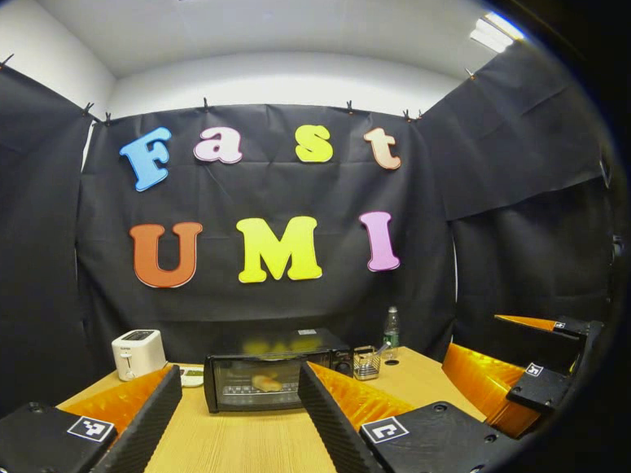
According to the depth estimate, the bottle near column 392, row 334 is 78.0 cm from the camera.
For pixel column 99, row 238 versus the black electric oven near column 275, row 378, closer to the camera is the black electric oven near column 275, row 378.
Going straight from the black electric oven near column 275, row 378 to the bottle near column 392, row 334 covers 45.7 cm.
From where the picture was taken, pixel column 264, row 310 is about 90.6 cm away.
